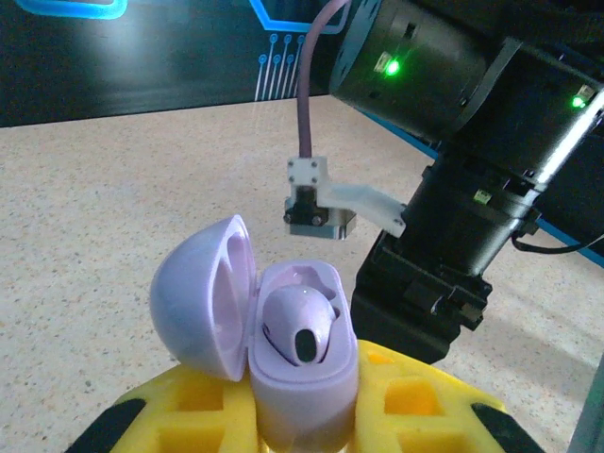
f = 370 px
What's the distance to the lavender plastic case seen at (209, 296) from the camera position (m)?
0.058 m

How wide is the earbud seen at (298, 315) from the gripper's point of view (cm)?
1.2 cm

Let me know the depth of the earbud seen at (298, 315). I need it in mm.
63 mm

